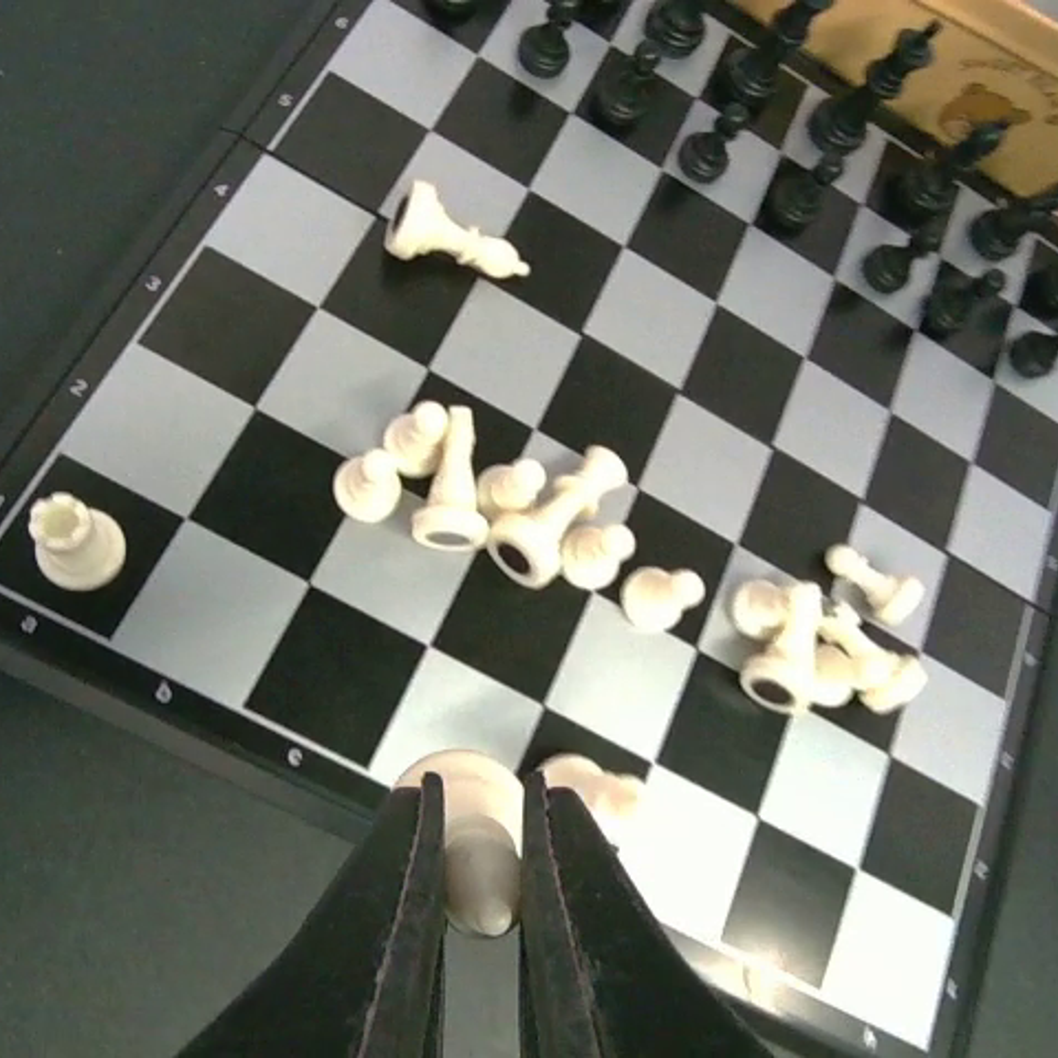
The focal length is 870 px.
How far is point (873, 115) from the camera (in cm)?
28.5
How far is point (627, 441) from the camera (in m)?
0.231
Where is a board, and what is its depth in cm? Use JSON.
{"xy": [289, 644], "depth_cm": 19.6}
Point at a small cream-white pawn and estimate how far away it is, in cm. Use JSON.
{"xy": [891, 596], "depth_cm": 22.9}
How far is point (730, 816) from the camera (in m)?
0.214
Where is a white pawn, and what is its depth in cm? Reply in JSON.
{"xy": [657, 596], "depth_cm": 21.4}
